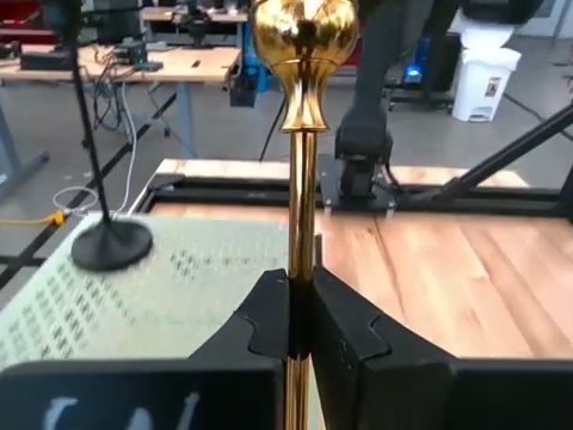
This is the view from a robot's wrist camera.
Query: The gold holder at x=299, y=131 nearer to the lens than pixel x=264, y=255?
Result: yes
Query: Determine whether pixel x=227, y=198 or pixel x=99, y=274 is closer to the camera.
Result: pixel x=99, y=274
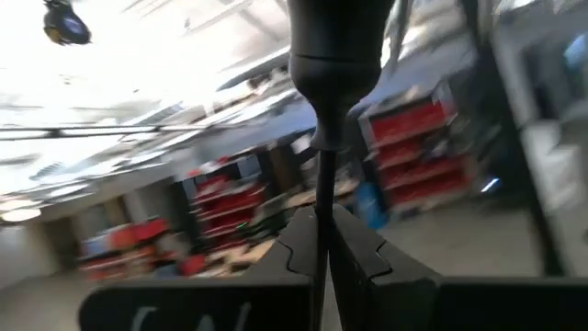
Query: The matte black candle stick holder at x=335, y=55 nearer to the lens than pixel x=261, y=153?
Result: yes
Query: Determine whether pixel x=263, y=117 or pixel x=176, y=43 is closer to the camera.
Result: pixel x=176, y=43
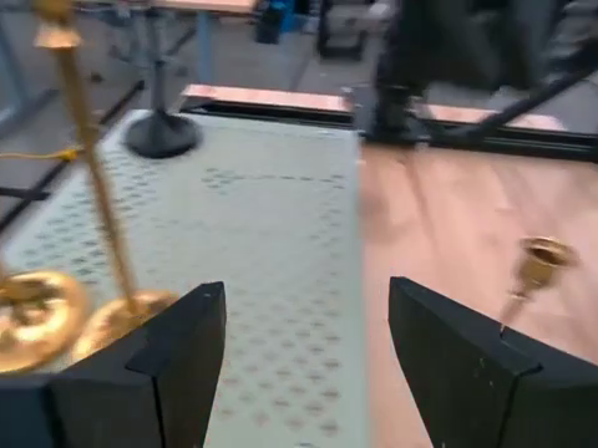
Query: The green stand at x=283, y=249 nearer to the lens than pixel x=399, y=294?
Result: no
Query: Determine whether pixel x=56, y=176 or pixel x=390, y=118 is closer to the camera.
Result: pixel x=390, y=118
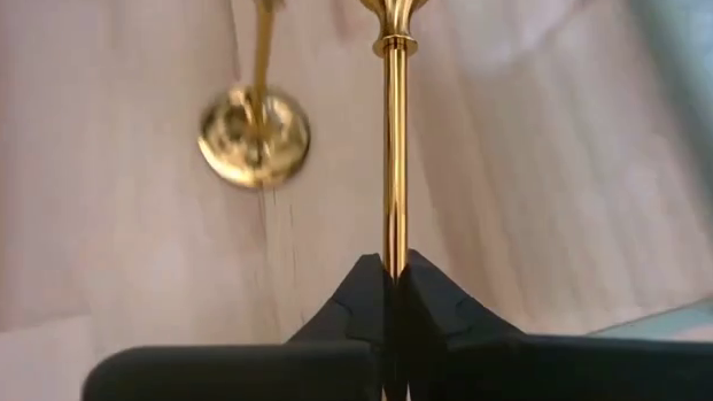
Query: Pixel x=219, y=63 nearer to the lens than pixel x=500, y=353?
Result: no
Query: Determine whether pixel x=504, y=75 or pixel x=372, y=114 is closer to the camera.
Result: pixel x=372, y=114
